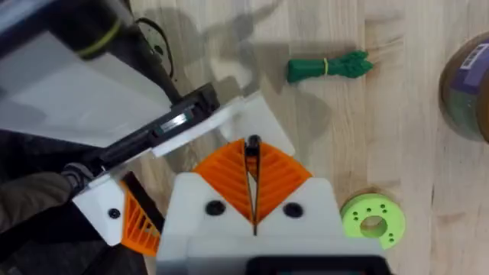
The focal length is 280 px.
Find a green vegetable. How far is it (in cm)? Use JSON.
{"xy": [329, 66], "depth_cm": 33.8}
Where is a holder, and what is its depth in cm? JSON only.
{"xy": [352, 217], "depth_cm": 39.2}
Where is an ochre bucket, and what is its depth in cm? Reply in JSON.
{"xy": [467, 84], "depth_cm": 29.3}
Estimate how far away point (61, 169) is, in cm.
149.5
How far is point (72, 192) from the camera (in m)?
1.35
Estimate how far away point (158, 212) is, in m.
0.25
